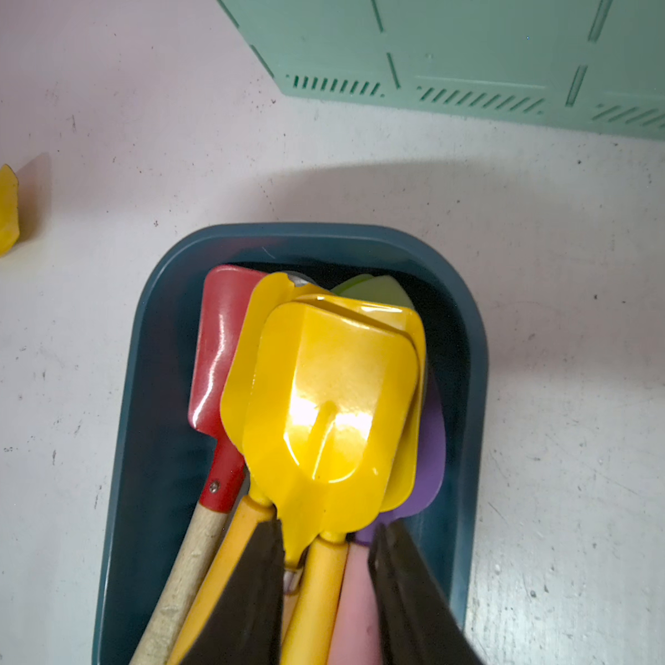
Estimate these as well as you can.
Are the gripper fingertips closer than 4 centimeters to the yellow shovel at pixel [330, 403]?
nope

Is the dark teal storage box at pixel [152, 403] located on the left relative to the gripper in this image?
yep

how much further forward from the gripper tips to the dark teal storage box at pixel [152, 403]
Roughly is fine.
4 inches in the pointing direction.

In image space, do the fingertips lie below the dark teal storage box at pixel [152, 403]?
Yep.

